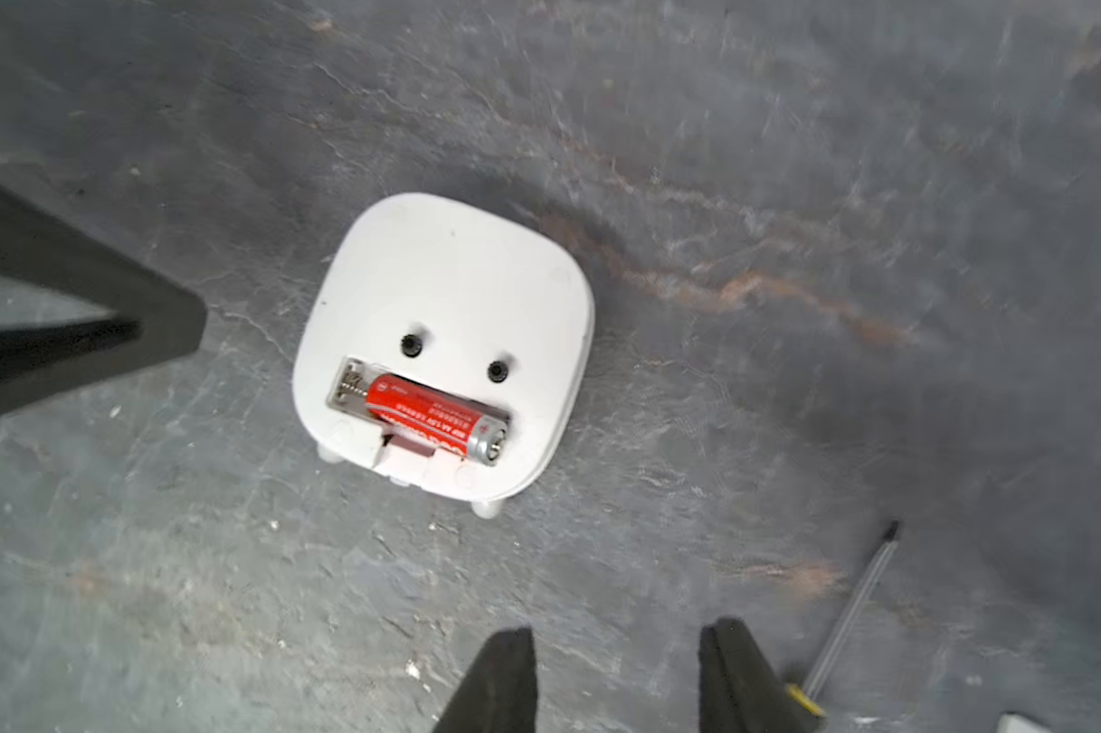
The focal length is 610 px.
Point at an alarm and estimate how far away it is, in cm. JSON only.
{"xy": [442, 276], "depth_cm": 20.5}
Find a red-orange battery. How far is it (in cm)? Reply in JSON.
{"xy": [430, 414], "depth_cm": 19.5}
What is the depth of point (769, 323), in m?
0.255
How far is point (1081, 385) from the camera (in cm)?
26.7
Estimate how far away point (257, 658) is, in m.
0.217
